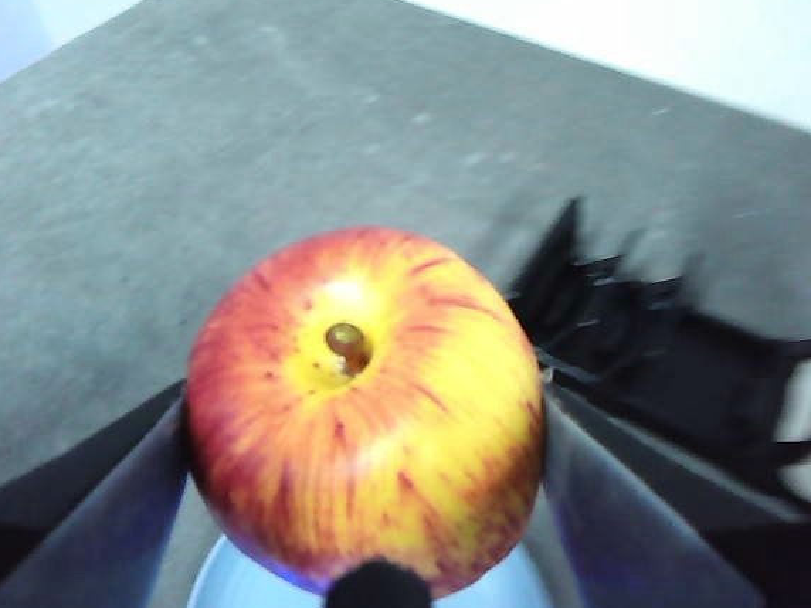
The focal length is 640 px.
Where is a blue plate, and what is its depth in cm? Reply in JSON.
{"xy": [233, 584], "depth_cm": 39.1}
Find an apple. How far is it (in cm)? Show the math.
Position in the image: (365, 397)
Opposite edges: (187, 411), (542, 411)
Span in pixels = 542 − 187 = 355 px
True span ≈ 6.4 cm
Distance = focal length × true span ÷ span in pixels = 640 × 6.4 ÷ 355 = 11.5 cm
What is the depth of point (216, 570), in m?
0.385
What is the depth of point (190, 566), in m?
0.399
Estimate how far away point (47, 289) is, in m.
0.534
